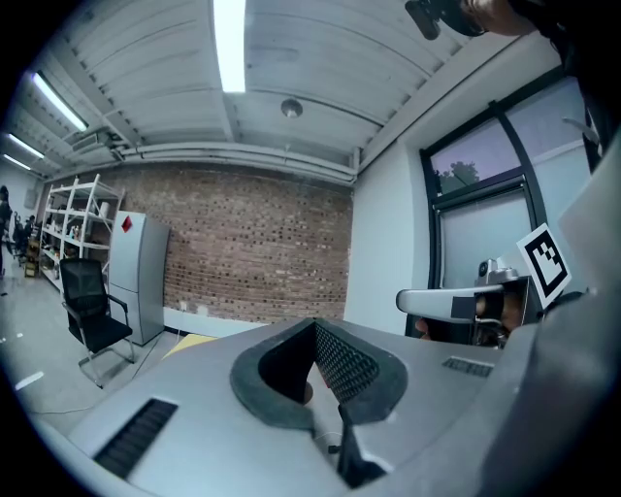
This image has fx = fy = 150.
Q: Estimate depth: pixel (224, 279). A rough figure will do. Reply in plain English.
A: Pixel (224, 279) is at a depth of 167 centimetres.
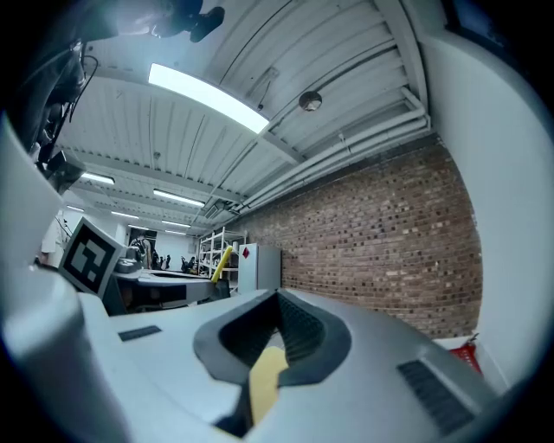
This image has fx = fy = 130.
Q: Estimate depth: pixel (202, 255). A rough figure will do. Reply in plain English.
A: Pixel (202, 255) is at a depth of 430 centimetres.
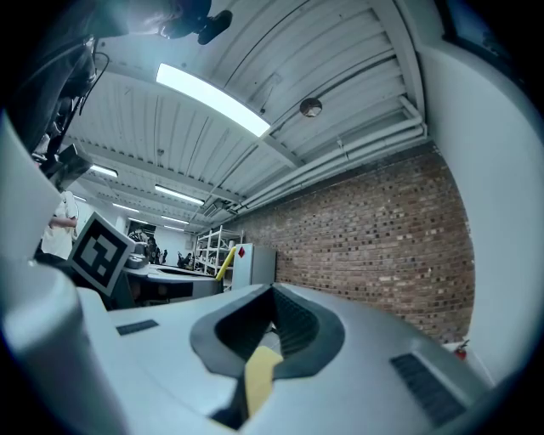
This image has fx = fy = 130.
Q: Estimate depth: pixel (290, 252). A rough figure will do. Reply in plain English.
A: Pixel (290, 252) is at a depth of 200 centimetres.
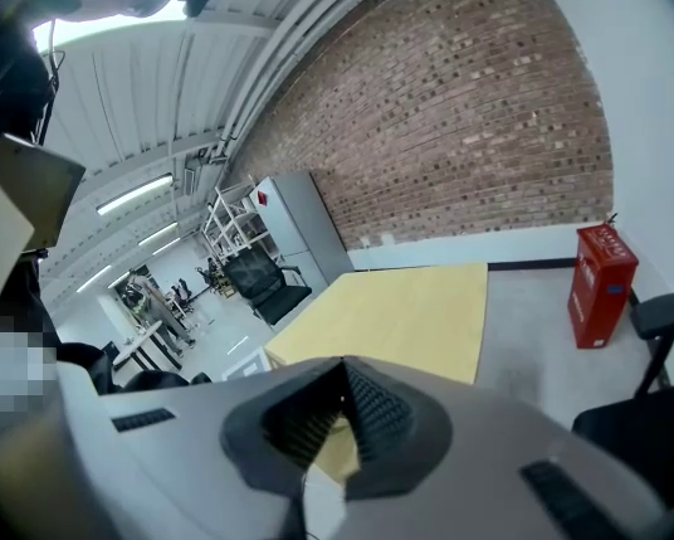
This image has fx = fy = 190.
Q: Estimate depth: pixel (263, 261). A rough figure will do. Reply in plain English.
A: Pixel (263, 261) is at a depth of 184 centimetres.
